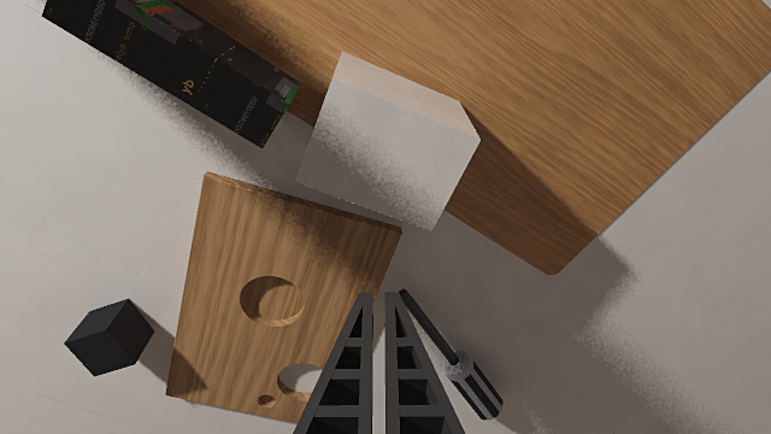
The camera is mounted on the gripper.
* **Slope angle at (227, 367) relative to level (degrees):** 0°
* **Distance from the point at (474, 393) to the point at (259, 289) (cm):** 19 cm
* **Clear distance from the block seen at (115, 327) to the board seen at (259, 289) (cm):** 2 cm
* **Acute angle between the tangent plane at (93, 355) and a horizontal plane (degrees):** 0°
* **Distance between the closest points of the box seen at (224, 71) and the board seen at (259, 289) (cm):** 5 cm
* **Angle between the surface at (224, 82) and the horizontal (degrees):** 0°
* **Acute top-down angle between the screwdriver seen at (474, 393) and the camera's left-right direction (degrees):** 58°
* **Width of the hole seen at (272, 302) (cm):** 5 cm
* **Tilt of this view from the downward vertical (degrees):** 29°
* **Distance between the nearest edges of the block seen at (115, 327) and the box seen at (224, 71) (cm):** 19 cm
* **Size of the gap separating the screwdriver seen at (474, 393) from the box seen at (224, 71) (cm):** 15 cm
